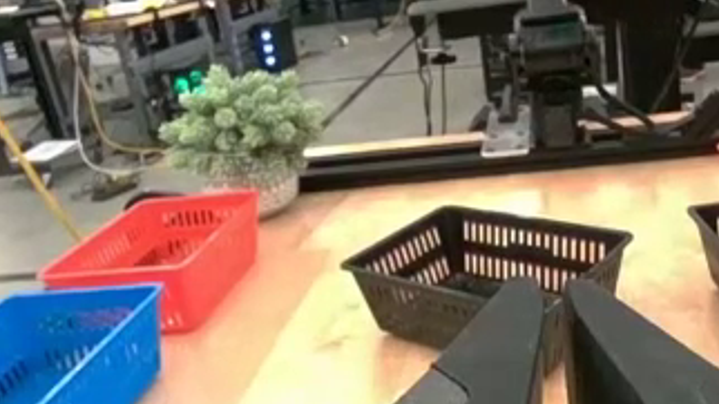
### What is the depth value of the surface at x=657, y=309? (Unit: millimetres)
Around 450 millimetres.

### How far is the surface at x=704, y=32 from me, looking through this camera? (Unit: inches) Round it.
39 inches from the camera.

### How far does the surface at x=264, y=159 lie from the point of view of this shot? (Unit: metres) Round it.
I'd say 0.71 metres.

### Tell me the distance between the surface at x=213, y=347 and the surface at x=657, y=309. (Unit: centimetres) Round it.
I'd say 30 centimetres.

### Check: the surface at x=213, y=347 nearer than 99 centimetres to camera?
Yes

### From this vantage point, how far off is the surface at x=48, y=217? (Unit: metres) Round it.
Its depth is about 3.80 metres.

